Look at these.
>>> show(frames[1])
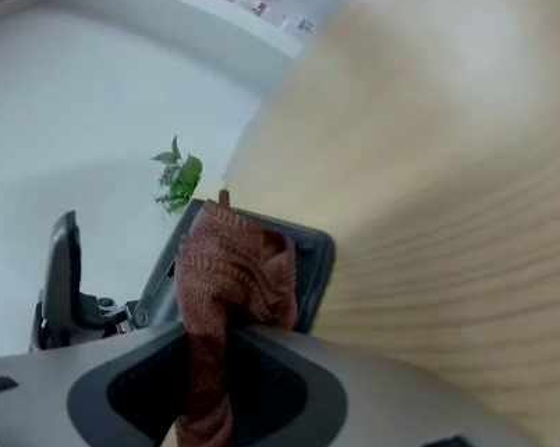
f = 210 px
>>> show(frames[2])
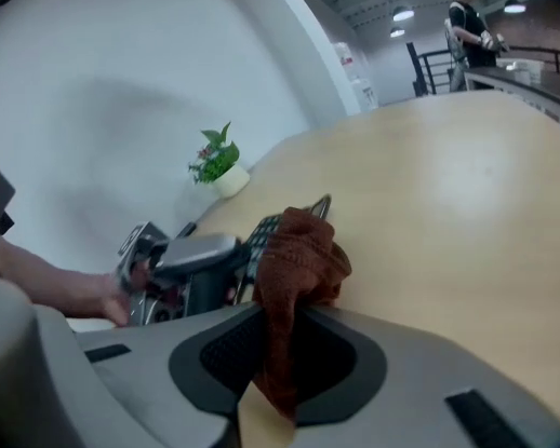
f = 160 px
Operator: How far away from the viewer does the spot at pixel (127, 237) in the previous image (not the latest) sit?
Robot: 482 millimeters.
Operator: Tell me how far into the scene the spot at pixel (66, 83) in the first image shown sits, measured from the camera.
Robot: 459 millimeters.
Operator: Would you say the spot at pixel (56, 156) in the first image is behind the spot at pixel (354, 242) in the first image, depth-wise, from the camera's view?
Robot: Yes.
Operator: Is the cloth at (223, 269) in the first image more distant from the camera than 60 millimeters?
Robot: Yes.
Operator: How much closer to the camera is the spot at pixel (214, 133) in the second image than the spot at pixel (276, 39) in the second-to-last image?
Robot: 627 millimeters.
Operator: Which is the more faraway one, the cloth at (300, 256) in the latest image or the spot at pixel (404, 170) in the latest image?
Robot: The spot at pixel (404, 170) in the latest image.
